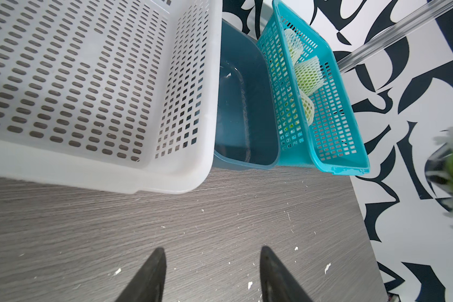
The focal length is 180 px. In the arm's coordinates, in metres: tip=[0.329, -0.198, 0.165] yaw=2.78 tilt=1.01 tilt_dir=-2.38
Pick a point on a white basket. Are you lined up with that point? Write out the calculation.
White basket: pixel (86, 168)
Where the gripper would land if lowered vertically: (138, 247)
Gap right in the picture ~ -0.064 m
Gap up in the picture ~ 0.047 m
Picture right, in the arm's axes = (cos(yaw), sin(yaw)) = (cos(2.78), sin(2.78)) = (-0.935, 0.354)
Picture up, in the arm's axes = (-sin(yaw), cos(yaw)) = (-0.354, -0.935)
Move = gap right * picture right + gap up * picture up = -0.064 * (-0.935, 0.354) + 0.047 * (-0.354, -0.935) = (0.043, -0.067) m
New position = tip + move = (0.329, -0.198) + (0.043, -0.067) = (0.372, -0.265) m
Distance to move = sqrt(0.043**2 + (-0.067)**2) = 0.080 m
Lined up (within 0.02 m)? 0.080 >= 0.02, so no
